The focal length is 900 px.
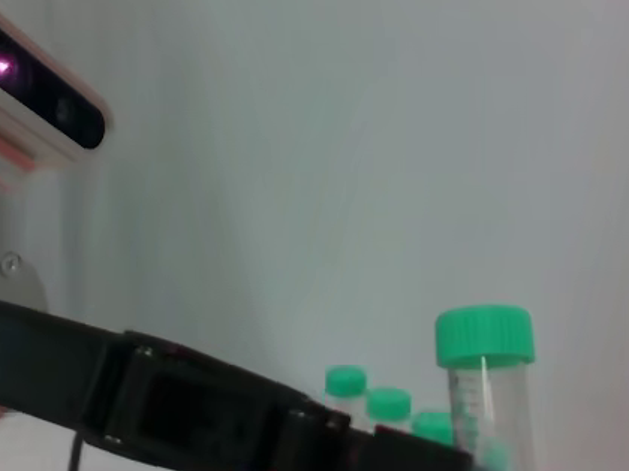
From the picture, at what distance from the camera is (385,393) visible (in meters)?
0.441

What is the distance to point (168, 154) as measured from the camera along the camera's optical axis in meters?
0.924

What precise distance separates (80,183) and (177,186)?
265mm

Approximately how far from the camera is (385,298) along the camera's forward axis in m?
0.661

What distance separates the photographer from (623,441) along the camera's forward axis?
1.647 feet

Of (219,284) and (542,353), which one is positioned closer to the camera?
(542,353)

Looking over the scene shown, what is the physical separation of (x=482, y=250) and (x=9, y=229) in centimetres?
97.3

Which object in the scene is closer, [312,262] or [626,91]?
[626,91]

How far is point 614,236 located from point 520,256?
0.069 m

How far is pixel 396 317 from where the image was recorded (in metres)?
0.654

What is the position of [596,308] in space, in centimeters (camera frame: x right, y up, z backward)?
(15.6, -4.1, -50.9)

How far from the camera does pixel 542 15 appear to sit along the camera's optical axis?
52.4cm

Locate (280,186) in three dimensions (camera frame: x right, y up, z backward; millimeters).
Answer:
(-28, 42, -763)

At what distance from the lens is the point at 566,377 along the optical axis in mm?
532

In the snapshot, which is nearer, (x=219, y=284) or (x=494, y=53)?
(x=494, y=53)

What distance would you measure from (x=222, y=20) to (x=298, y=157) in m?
0.167

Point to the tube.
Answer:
[488, 396]

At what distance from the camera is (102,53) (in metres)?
1.040
